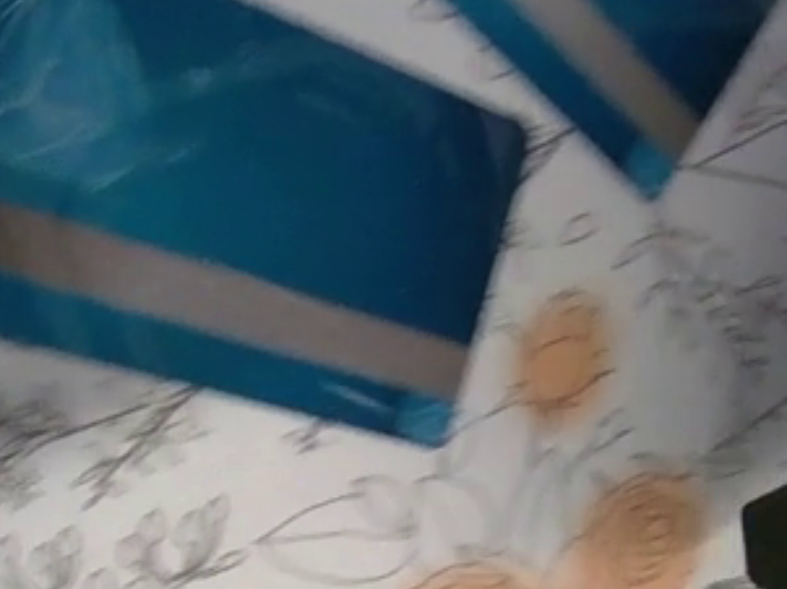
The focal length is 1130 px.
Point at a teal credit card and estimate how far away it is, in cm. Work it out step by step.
Position in the image: (204, 199)
Opposite edges: (156, 373), (260, 9)
Size in the image = √((260 - 156)² + (373 - 9)²) = 379 px
Real size ≈ 5.2 cm
Depth = focal length × real size / size in the image = 1130 × 5.2 / 379 = 15.5 cm
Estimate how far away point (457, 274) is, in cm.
17.7
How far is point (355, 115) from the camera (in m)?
0.164
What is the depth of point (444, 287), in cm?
17.6
